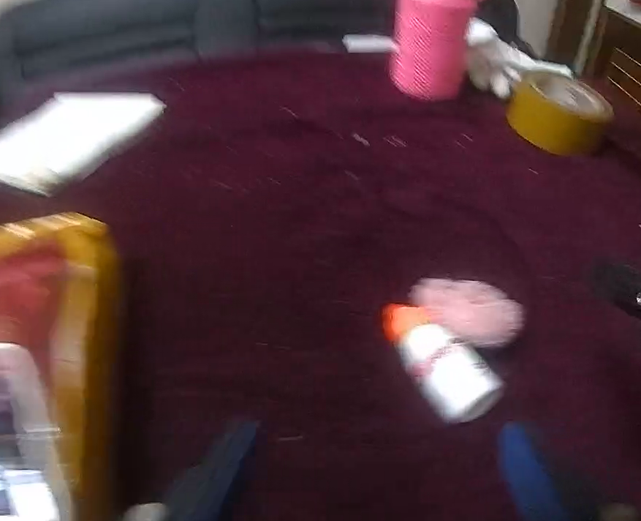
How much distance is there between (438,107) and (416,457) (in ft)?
1.267

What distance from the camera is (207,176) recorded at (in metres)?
0.361

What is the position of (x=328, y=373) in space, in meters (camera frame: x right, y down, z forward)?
(0.004, 0.058, 0.227)

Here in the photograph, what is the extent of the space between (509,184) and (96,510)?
37.1 cm

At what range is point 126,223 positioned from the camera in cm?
31.9

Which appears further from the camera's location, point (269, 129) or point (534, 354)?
point (269, 129)

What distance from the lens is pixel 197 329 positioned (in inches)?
9.75

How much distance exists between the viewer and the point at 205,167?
372 millimetres

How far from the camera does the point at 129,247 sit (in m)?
0.300

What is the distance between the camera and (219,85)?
0.505m

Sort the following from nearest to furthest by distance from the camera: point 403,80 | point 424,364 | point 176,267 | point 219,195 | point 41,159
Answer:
point 424,364
point 176,267
point 219,195
point 41,159
point 403,80

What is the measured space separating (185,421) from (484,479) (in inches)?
5.80

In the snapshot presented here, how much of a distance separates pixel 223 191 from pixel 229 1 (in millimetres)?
1151

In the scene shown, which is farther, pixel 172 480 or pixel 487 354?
pixel 487 354

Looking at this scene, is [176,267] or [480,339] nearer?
[480,339]

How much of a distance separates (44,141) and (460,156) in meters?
0.436

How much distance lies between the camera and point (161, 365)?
0.754 feet

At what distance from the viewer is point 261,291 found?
0.881 feet

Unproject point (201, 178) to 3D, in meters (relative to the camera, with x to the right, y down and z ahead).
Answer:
(-0.099, -0.068, 0.359)

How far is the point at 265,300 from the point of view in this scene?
0.263 metres

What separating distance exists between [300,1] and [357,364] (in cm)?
133.1

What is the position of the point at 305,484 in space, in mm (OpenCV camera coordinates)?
(-9, 99, 184)

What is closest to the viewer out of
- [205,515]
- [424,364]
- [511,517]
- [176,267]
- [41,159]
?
[205,515]
